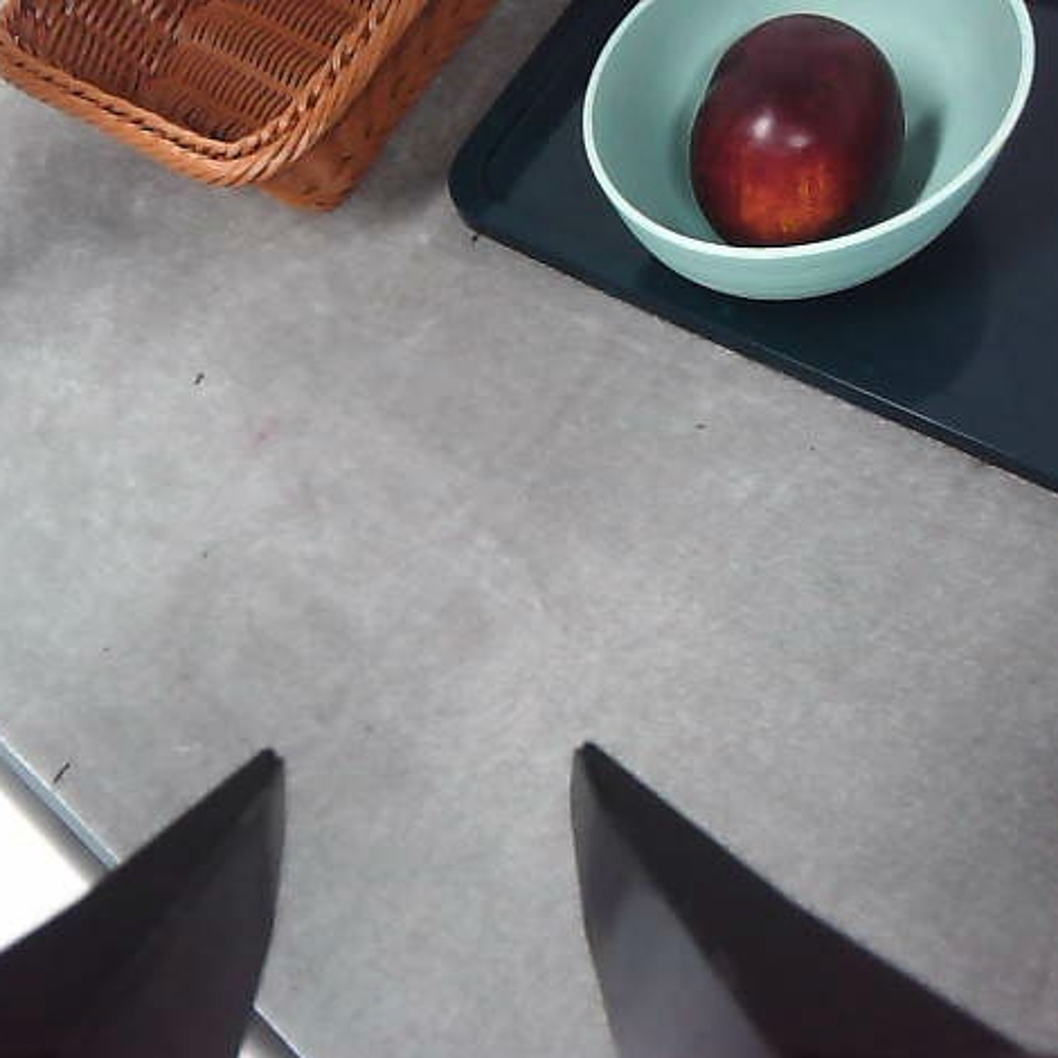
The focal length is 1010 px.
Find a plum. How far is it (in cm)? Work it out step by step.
Position in the image: (793, 127)
Endpoints: (694, 130), (901, 130)
Size in pixels = 901 - 694 = 207 px
Physical size ≈ 5.7 cm
Depth = focal length × physical size / size in pixels = 1010 × 5.7 / 207 = 27.8 cm
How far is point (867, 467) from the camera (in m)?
0.302
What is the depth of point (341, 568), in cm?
35.2
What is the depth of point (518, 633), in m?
0.321
